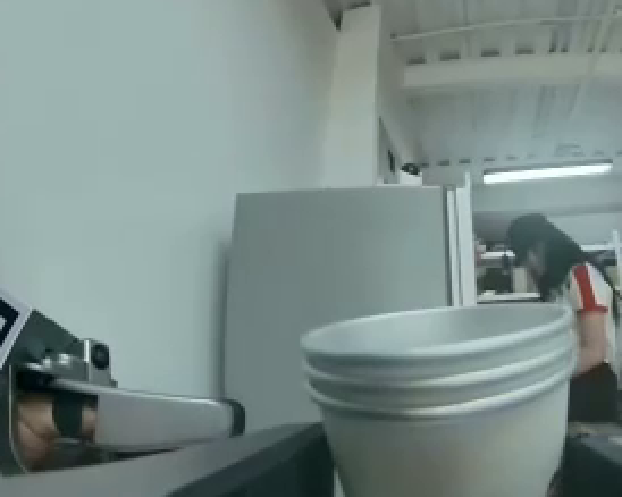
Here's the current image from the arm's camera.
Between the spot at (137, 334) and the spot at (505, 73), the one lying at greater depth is the spot at (505, 73).
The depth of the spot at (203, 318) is 888 millimeters.
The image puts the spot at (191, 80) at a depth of 895 millimeters.
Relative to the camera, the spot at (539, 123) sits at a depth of 2456 millimeters.
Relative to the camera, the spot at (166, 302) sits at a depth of 800 millimeters.
